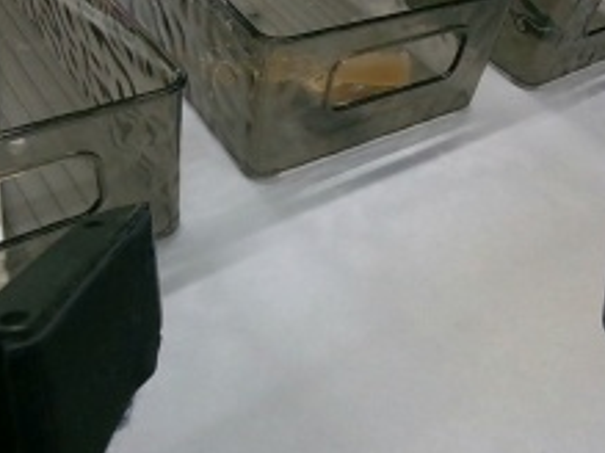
The depth gap between the spot at (x=75, y=371) and the farther spot at (x=567, y=360) is 16.5 cm.
The camera sees the spot at (x=479, y=233) at a depth of 27.8 cm.
Looking through the camera, the spot at (x=553, y=147) is about 33.0 cm away.
Measured from the camera, the closer of the spot at (x=17, y=363) and the spot at (x=330, y=84) is the spot at (x=17, y=363).
The vector from the spot at (x=476, y=435) to the spot at (x=17, y=363) has a length of 18.3 cm.
The camera is separated from the spot at (x=476, y=435) by 21.1 cm.
